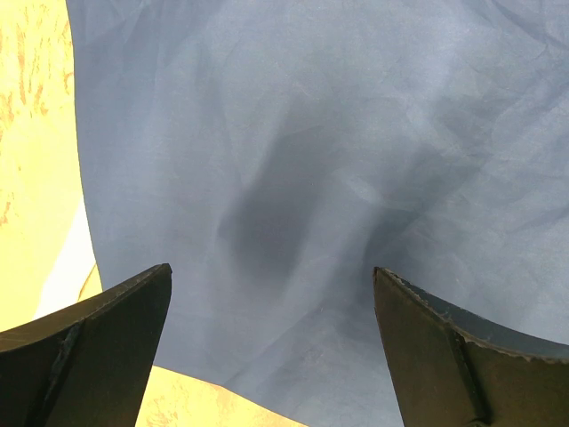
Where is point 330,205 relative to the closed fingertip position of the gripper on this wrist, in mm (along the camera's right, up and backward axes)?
(27, 30, -12)

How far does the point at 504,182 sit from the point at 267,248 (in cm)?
10.9

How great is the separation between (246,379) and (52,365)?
0.475 feet

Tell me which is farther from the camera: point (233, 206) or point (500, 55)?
point (233, 206)

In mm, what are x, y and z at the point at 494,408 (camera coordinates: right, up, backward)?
(38, -35, -63)

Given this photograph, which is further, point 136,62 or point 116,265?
point 116,265

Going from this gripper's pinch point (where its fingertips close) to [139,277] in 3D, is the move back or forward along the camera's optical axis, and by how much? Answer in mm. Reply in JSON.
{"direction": "back", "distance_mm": 25}

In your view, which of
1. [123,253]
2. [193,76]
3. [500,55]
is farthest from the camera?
[123,253]

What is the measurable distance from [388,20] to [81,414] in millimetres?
162

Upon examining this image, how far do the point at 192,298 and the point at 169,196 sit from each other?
0.194 feet

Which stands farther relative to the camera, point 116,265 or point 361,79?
point 116,265

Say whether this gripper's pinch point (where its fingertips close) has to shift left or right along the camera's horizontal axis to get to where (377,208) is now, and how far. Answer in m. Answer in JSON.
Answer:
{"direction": "right", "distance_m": 0.047}

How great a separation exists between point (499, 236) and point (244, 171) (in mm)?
116

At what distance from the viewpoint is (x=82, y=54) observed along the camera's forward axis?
0.18 meters

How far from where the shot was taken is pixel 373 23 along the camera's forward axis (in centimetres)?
13.7

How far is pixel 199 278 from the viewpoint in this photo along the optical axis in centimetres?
19.1

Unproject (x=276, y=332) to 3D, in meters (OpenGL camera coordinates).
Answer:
(-0.007, -0.062, -0.186)

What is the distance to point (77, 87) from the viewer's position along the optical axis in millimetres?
183

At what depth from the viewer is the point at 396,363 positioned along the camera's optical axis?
4.64 inches

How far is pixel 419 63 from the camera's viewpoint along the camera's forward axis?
136mm

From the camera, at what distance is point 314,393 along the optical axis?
19.0 cm

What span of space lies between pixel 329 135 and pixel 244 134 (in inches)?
1.60

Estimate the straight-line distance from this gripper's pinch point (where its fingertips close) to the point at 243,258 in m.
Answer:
0.04

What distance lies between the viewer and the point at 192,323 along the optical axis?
0.20 m

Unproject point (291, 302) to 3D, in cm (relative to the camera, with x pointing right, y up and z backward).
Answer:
(0.0, -4.5, -18.0)

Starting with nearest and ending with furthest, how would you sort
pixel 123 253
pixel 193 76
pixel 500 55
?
pixel 500 55, pixel 193 76, pixel 123 253

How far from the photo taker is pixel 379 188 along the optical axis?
0.15 meters
